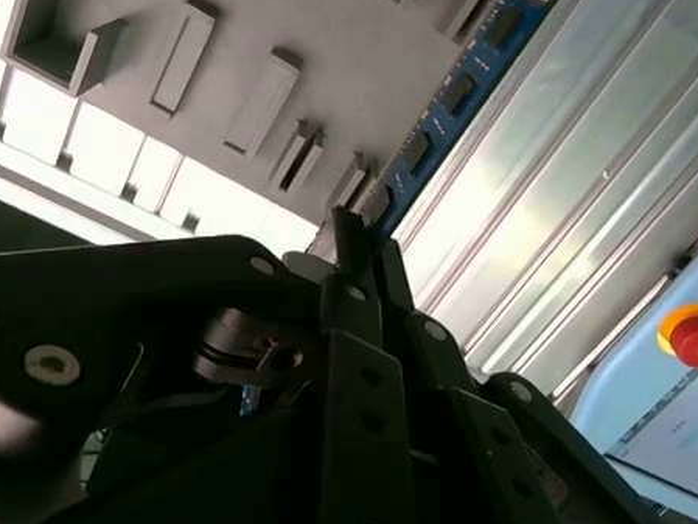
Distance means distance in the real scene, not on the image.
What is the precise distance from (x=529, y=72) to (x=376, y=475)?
0.987 ft

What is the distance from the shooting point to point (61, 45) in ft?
1.022

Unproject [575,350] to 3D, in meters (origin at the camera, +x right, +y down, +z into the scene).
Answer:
(0.152, 0.060, 0.419)

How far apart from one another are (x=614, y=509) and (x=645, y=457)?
0.370m

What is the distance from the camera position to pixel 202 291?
10.1cm

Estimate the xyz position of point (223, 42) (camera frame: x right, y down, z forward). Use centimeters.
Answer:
(-6.4, -11.1, 31.5)

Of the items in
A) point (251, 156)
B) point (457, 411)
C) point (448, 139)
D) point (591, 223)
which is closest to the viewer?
point (457, 411)

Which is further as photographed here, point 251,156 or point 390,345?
point 251,156

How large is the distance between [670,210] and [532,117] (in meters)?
0.106

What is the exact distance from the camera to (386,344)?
132 mm

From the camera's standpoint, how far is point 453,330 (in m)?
0.410

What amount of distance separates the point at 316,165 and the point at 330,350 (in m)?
0.259

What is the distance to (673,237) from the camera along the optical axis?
1.253 feet

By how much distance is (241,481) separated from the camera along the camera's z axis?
0.074m

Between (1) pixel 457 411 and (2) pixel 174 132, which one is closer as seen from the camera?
(1) pixel 457 411

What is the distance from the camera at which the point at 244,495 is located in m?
0.072

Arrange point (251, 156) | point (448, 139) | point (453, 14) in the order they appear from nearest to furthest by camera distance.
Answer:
point (448, 139)
point (453, 14)
point (251, 156)

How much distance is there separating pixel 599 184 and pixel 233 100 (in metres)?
0.212

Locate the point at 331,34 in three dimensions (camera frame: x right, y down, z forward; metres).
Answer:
(-0.009, -0.114, 0.316)

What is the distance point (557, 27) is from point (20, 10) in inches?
10.12

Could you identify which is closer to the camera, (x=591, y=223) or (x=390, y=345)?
(x=390, y=345)

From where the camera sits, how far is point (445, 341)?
13.2cm

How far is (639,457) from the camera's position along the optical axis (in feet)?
1.393
